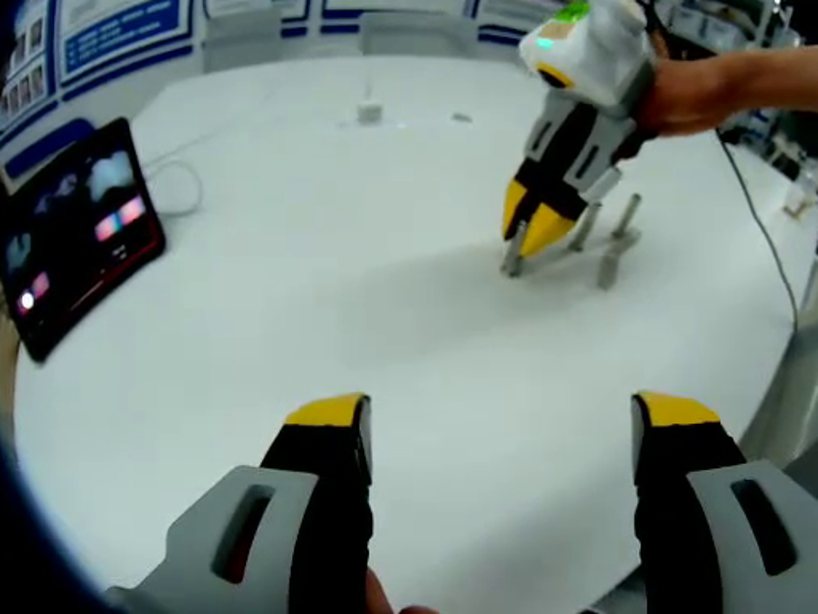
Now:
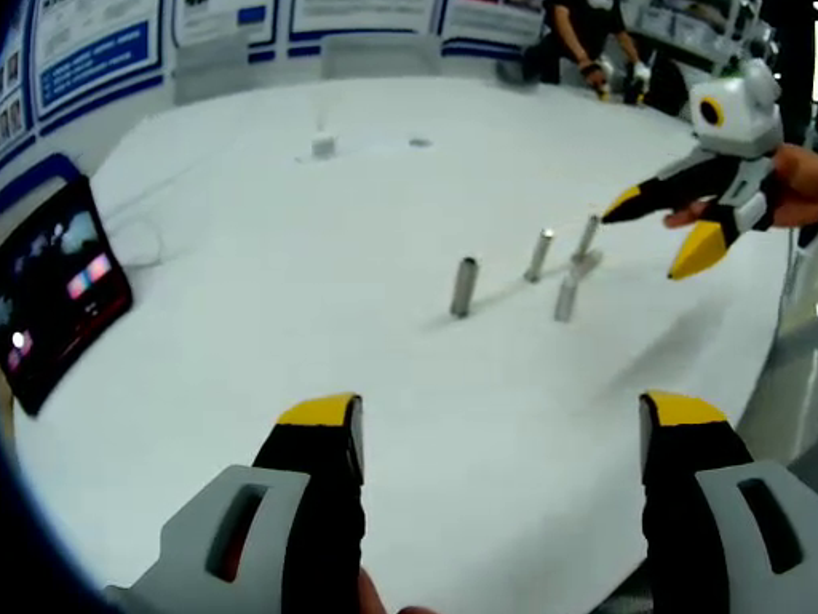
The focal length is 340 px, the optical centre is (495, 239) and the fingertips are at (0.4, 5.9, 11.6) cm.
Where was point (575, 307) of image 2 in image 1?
[617, 279]
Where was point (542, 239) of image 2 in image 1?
[591, 207]
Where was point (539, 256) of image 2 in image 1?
[584, 226]
